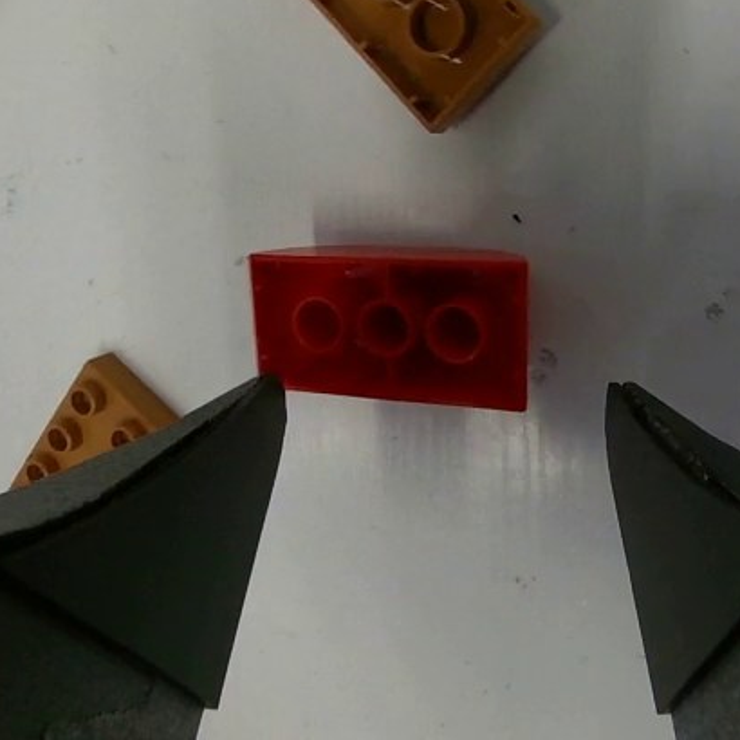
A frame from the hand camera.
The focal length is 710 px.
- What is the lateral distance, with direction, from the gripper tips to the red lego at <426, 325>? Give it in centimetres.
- left by 0.3 cm
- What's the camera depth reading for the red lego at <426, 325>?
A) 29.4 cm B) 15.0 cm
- B
